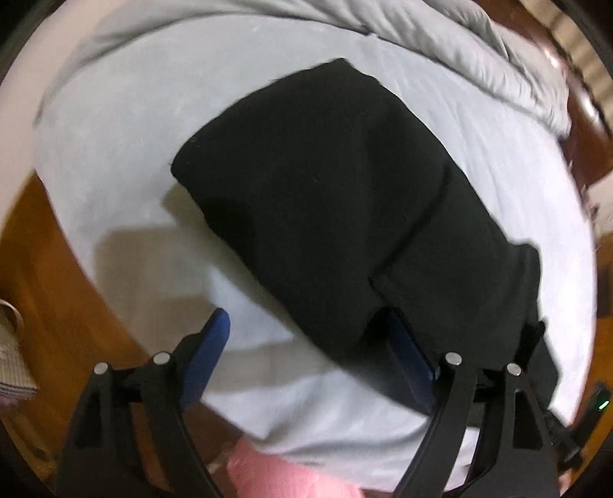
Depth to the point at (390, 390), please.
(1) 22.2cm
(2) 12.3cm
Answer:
2
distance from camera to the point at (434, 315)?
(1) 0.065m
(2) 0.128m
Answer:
2
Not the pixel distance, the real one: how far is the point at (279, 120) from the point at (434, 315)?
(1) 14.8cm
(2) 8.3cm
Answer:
1
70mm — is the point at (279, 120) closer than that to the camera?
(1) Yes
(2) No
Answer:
2
